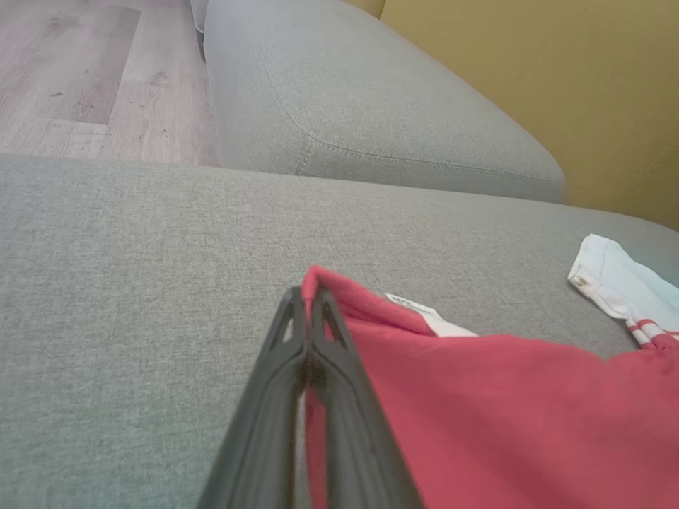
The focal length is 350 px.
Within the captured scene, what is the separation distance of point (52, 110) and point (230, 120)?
612 mm

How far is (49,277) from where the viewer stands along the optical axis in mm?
136

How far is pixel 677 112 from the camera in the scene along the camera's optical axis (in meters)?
0.571

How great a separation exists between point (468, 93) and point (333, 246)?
0.664m

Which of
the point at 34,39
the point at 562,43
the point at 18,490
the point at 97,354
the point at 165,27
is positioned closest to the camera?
the point at 18,490

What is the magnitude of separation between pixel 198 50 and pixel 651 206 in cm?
160.1

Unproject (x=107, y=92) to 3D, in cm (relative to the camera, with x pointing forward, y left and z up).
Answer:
(96.4, 68.3, 48.3)

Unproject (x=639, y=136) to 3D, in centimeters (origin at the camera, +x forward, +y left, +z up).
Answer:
(61.3, -50.1, 19.8)

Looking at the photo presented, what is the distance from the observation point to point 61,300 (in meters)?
0.130

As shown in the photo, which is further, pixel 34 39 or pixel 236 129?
pixel 34 39

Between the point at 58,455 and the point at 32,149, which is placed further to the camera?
the point at 32,149

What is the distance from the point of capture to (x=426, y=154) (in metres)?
0.491

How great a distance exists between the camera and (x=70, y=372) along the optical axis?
11.1 centimetres

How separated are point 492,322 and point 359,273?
90 mm

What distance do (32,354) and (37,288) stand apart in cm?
3.3

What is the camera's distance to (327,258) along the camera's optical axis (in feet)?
0.685

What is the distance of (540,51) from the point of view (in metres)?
0.765

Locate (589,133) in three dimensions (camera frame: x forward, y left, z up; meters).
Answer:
(0.676, -0.459, 0.222)

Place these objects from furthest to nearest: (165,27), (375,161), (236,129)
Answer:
(165,27) → (236,129) → (375,161)

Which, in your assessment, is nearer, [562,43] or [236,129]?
[236,129]

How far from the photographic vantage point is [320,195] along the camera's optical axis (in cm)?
26.3

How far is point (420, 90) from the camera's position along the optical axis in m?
0.601

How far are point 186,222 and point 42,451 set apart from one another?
0.410 ft
